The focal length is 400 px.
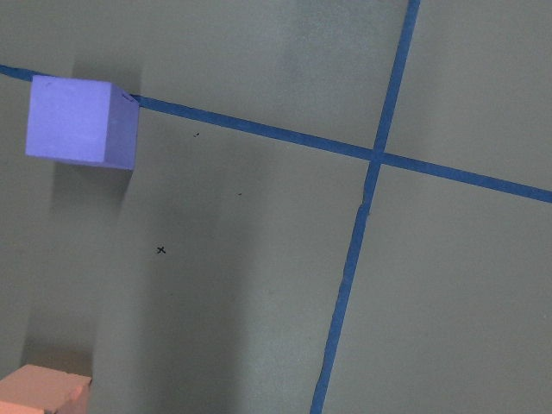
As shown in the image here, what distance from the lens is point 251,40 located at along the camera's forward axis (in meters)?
0.35

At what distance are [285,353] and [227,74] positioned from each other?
25.1 centimetres

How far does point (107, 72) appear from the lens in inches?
13.88

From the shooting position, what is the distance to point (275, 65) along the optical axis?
0.35 meters

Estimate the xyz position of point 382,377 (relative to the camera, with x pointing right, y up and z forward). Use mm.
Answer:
(93, -152, 352)

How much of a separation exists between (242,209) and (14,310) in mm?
222

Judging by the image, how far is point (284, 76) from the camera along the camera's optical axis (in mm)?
352

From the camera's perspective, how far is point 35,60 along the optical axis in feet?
1.16

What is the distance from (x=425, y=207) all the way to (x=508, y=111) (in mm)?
112

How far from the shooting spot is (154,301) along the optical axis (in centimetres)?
35.2

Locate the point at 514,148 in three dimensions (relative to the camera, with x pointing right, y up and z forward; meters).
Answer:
(0.210, 0.050, 0.352)

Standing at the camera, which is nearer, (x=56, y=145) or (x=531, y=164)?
(x=56, y=145)

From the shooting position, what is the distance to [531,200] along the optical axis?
35.2 cm

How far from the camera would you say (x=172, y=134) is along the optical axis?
13.87 inches

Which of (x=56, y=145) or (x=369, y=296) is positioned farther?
(x=369, y=296)

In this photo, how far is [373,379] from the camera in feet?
1.16

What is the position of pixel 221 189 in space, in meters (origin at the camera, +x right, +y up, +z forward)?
(-0.049, 0.014, 0.352)

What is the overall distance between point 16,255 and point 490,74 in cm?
44.9

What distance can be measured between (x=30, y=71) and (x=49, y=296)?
20.0cm

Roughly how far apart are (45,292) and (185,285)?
12.5 centimetres
